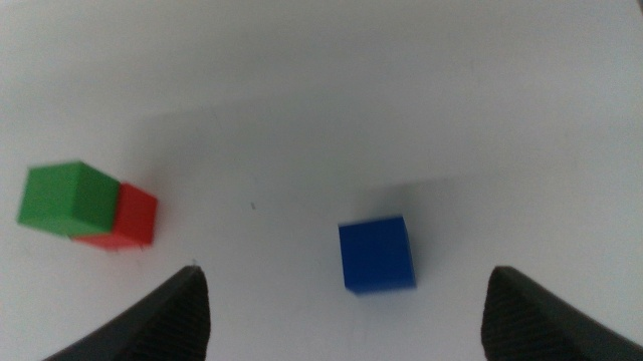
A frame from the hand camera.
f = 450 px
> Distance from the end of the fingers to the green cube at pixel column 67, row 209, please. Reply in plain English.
The green cube at pixel column 67, row 209 sits 0.307 m from the gripper's fingertips.
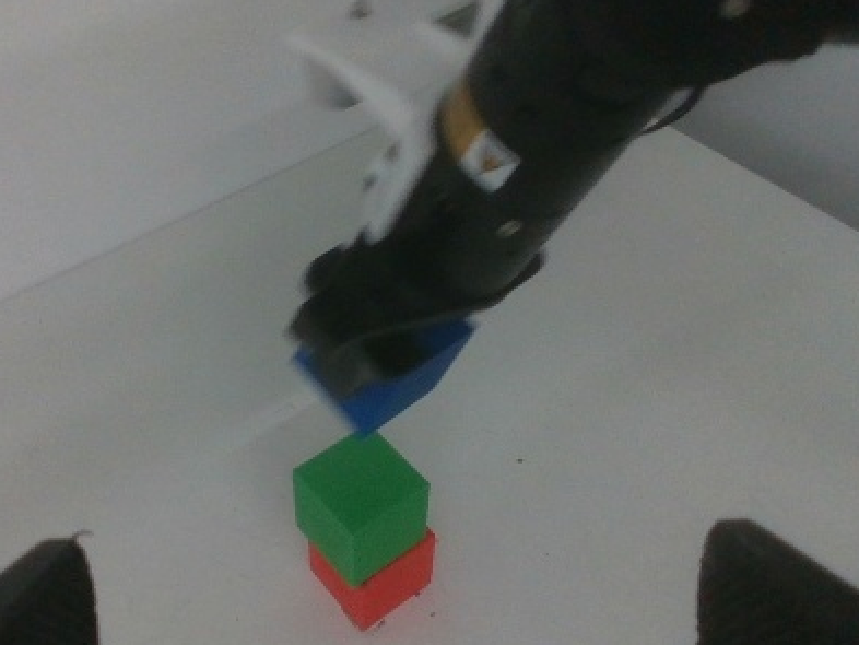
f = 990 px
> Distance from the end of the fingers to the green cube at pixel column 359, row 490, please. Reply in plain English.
The green cube at pixel column 359, row 490 sits 0.374 m from the gripper's fingertips.
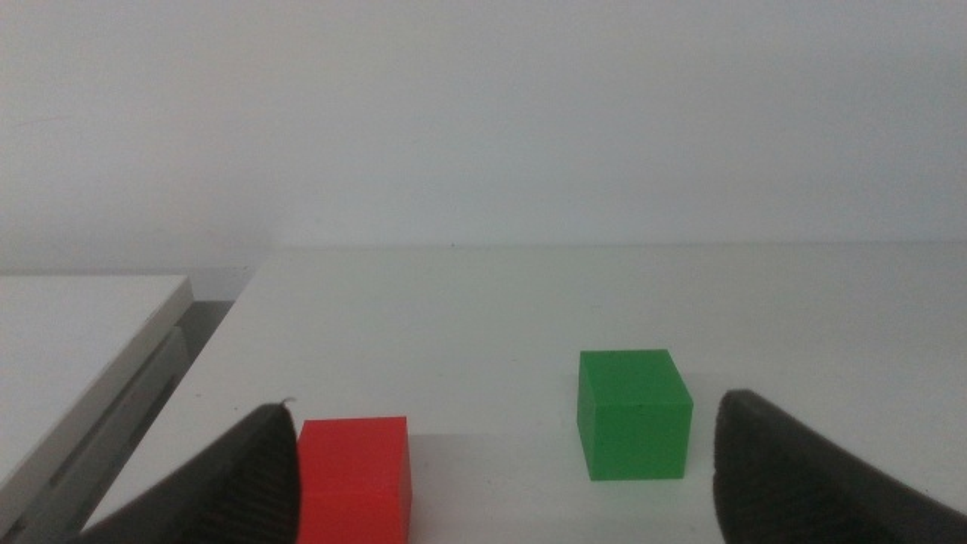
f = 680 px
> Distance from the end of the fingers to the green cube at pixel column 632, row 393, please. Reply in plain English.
The green cube at pixel column 632, row 393 sits 0.258 m from the gripper's fingertips.
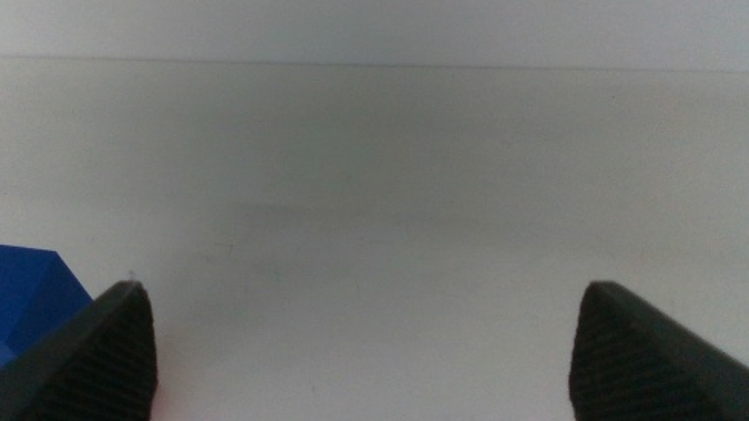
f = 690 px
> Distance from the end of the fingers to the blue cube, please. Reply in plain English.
The blue cube sits 0.291 m from the gripper's fingertips.
